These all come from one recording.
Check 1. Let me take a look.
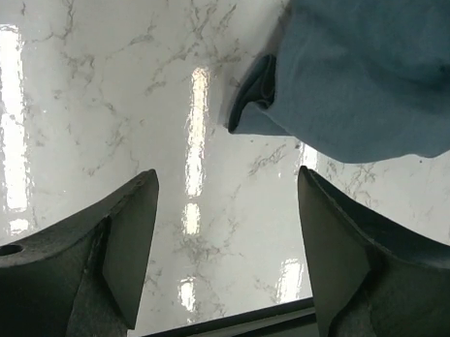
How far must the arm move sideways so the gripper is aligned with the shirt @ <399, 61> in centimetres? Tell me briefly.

Estimate: 15.1cm right.

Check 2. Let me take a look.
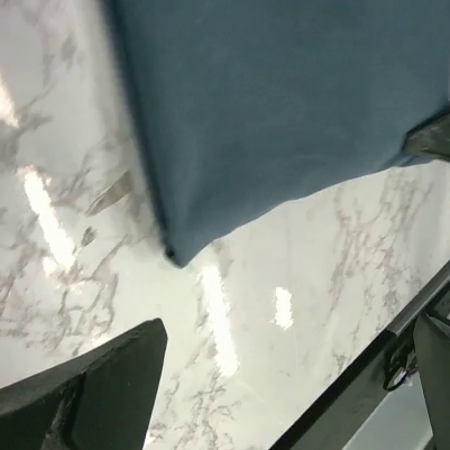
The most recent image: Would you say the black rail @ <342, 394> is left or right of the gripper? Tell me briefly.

Going by the photo, right.

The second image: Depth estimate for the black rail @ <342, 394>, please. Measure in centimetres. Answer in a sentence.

It's 50.7cm away.

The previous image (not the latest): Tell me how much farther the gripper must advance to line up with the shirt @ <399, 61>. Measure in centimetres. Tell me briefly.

Close to 17.9cm.

